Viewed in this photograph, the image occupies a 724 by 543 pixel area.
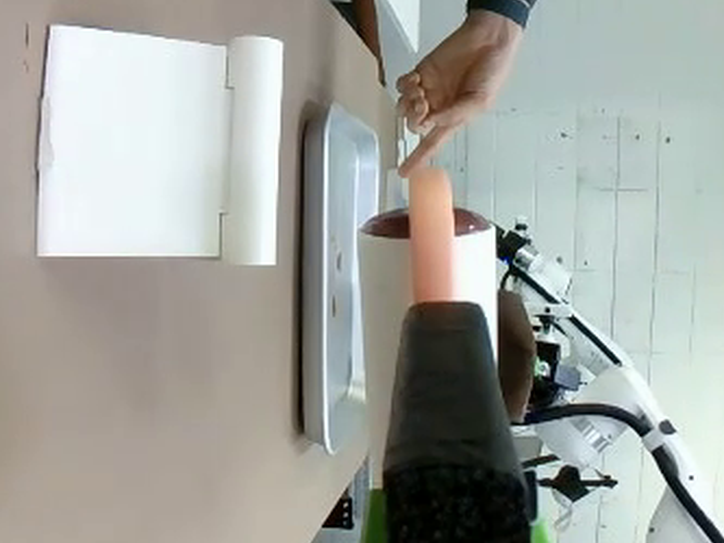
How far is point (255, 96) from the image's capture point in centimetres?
35.5

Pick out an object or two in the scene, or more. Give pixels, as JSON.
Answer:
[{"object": "roller", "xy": [431, 289]}]

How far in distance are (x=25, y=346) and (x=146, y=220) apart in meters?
0.078

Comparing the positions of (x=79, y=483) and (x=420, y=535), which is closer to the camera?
(x=420, y=535)

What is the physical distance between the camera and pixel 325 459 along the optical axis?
89.7cm

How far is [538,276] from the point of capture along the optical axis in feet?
7.475

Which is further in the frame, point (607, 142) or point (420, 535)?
point (607, 142)

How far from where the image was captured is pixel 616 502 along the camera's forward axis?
3605mm

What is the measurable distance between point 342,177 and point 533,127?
2.986m

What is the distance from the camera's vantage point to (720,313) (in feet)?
11.786

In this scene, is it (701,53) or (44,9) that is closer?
(44,9)

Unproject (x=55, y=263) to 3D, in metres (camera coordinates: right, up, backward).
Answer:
(-0.138, 0.004, -0.339)

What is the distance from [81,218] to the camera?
0.330 meters

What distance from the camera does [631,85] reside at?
11.910 feet

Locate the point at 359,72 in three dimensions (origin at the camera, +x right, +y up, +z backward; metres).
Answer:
(-0.004, 0.260, -1.011)

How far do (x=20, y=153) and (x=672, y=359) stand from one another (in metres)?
3.758

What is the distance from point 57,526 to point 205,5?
33.7 cm

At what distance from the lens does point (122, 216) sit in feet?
1.115
